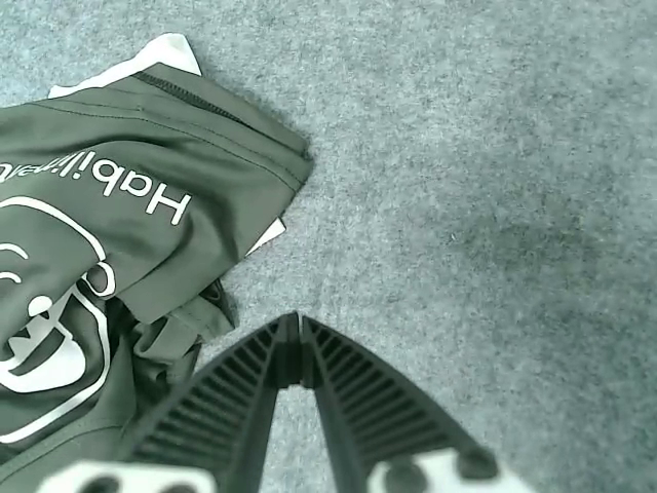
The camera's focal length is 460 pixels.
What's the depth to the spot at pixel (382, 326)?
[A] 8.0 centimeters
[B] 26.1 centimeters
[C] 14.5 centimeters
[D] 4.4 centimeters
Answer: [B]
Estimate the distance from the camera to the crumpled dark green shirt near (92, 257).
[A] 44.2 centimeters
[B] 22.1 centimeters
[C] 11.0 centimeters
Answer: [B]
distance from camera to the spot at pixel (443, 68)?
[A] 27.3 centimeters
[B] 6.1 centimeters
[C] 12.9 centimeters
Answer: [A]
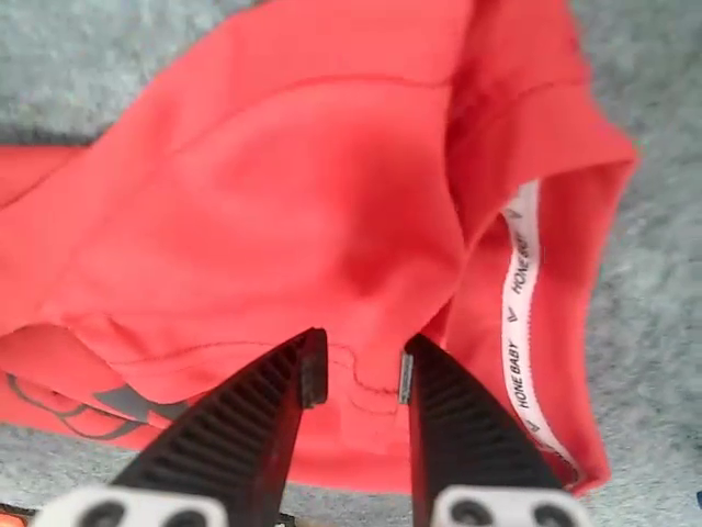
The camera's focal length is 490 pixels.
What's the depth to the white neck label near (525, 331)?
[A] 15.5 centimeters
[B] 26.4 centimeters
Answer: [A]
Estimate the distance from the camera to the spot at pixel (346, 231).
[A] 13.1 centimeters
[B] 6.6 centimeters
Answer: [A]
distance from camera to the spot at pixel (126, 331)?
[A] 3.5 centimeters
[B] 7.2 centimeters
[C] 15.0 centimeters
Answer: [C]
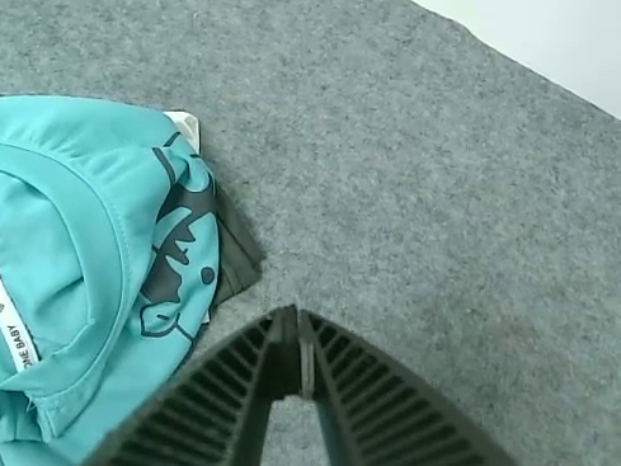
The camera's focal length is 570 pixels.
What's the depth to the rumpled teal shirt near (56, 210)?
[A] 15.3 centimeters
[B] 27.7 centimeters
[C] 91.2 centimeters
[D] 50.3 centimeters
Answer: [B]
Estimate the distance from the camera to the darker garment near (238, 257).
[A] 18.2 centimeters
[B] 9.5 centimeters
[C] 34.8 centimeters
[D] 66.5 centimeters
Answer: [C]
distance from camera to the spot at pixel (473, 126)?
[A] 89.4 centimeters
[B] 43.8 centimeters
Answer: [B]
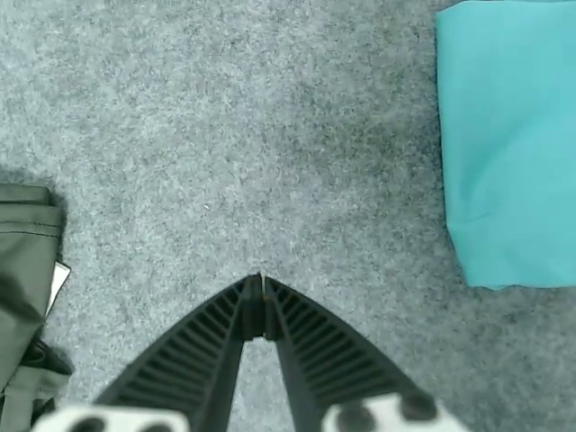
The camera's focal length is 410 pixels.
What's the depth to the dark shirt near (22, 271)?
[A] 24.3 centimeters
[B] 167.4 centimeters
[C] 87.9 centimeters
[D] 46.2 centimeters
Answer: [A]
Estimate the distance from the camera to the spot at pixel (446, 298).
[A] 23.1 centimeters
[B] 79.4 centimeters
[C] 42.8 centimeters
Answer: [A]
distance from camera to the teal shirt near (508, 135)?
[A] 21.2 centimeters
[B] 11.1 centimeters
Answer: [A]
